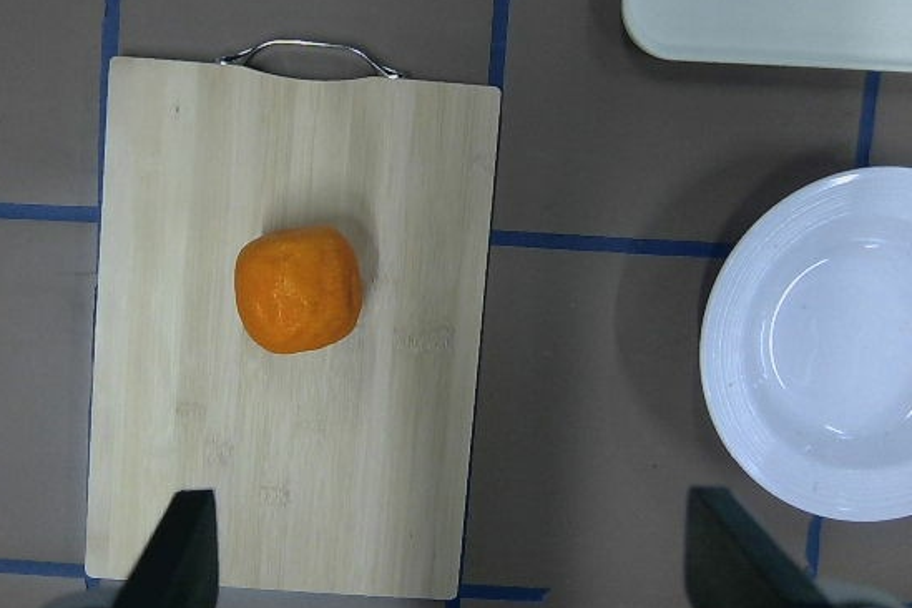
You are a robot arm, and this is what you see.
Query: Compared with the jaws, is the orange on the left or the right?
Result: left
